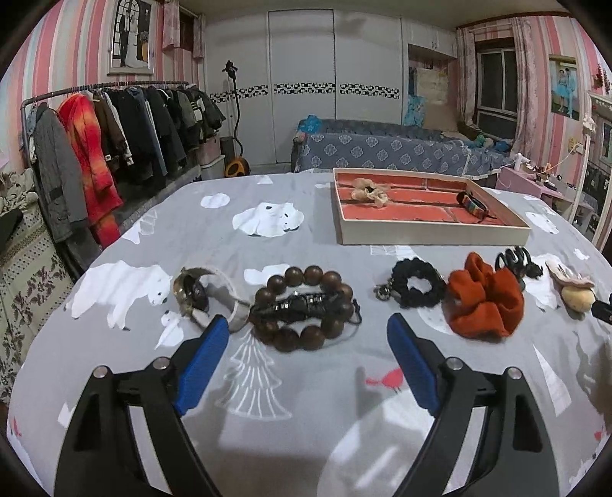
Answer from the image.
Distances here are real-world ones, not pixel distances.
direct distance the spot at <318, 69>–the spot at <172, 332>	3611 mm.
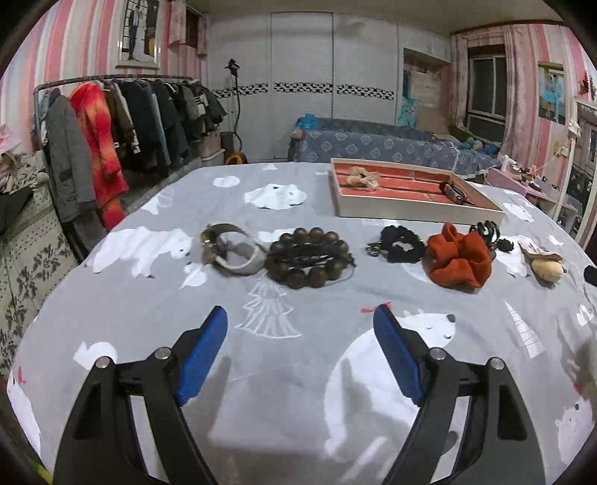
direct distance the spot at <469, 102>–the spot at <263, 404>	4163 mm.
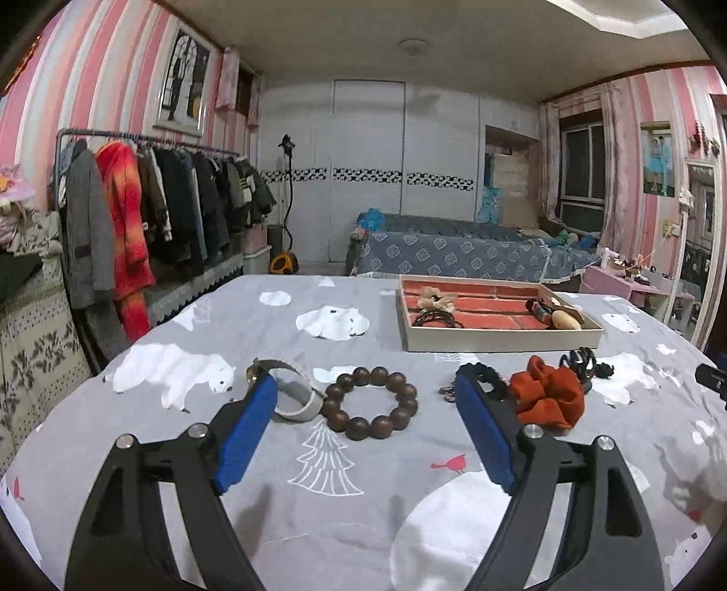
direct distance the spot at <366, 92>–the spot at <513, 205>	2506 mm.
